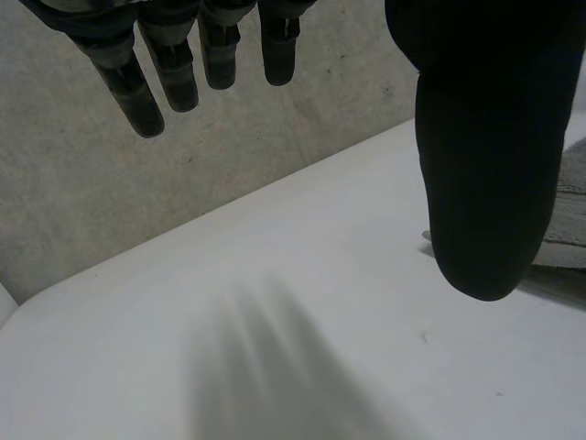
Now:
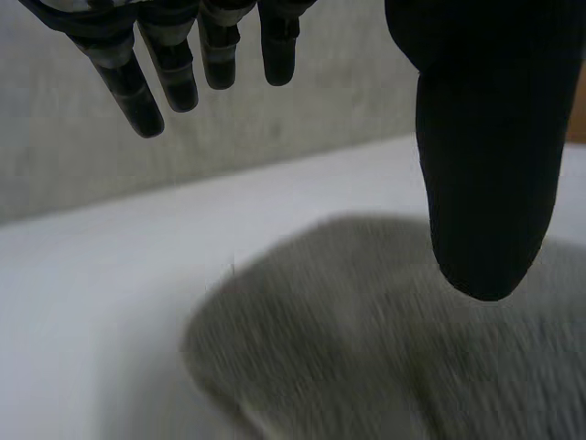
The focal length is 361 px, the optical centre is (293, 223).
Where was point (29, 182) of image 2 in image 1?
[195, 183]
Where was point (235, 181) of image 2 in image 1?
[364, 148]
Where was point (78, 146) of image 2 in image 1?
[226, 144]
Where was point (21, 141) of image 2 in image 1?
[185, 149]
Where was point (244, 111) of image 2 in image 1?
[356, 81]
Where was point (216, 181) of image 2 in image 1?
[344, 152]
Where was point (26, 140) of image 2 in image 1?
[188, 148]
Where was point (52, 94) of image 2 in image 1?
[201, 104]
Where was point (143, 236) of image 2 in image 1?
[313, 202]
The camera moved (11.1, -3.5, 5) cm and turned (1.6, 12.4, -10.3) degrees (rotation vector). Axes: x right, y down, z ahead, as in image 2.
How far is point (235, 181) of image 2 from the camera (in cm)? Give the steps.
Same point in image 1: (364, 148)
Lens distortion: small
Without the rotation = (364, 148) rotated by (-1.6, -12.4, 10.3) degrees = (296, 167)
Shift in x = 296 - 235 = 61 px
Pixels from centre = 296 - 293 = 3 px
Depth = (focal length * move right - pixels from centre * move ahead) / shift = (361 * 11.1 - 3 * 5) / 61 = (4007.1 - 15) / 61 = 3992.1 / 61 = 65.4 cm
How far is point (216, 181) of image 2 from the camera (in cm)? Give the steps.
Same point in image 1: (344, 152)
Lens distortion: small
Without the rotation = (344, 152) rotated by (-1.6, -12.4, 10.3) degrees = (277, 166)
Shift in x = 277 - 216 = 61 px
Pixels from centre = 277 - 293 = -16 px
Depth = (focal length * move right - pixels from centre * move ahead) / shift = (361 * 11.1 - (-16) * 5) / 61 = (4007.1 - (-80)) / 61 = 4087.1 / 61 = 67.0 cm
